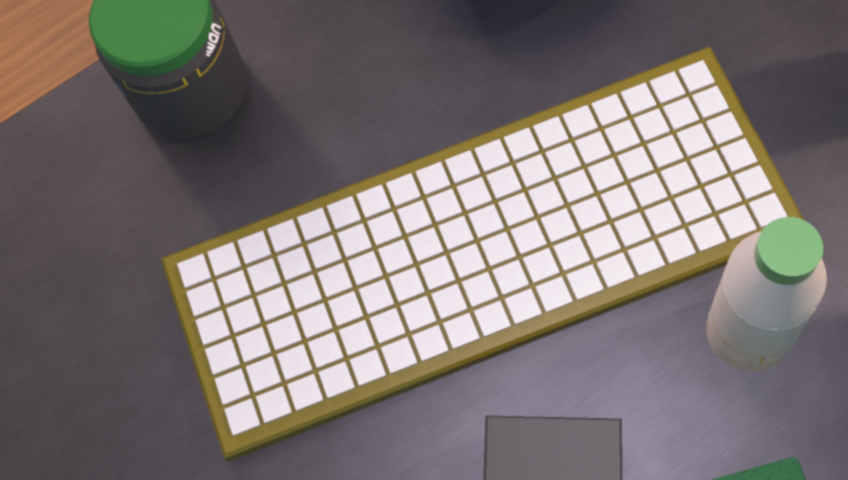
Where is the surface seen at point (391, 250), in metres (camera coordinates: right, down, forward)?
(-0.019, 0.006, 0.742)

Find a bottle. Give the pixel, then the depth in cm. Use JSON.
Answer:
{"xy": [767, 295], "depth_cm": 61.6}

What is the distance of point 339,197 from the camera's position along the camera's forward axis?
29.96 inches

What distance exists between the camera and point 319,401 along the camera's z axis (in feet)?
2.34

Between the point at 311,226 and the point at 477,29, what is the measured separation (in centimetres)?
17.2

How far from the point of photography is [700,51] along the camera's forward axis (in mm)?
773

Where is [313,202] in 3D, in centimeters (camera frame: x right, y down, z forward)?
(-6.6, -2.3, 76.1)

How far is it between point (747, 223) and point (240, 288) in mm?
296

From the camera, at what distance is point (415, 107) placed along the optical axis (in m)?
0.79

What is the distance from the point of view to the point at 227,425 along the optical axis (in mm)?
716

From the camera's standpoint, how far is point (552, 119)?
76.3 cm

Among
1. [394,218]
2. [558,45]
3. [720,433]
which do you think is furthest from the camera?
[558,45]

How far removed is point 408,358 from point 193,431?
0.13 m

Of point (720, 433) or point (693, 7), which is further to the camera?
point (693, 7)

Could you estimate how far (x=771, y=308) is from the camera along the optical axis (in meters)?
0.62

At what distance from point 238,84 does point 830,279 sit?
14.70 inches

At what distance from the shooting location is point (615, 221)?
0.74 meters

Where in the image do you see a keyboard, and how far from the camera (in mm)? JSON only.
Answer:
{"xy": [472, 251], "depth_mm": 737}

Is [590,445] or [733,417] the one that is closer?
[590,445]
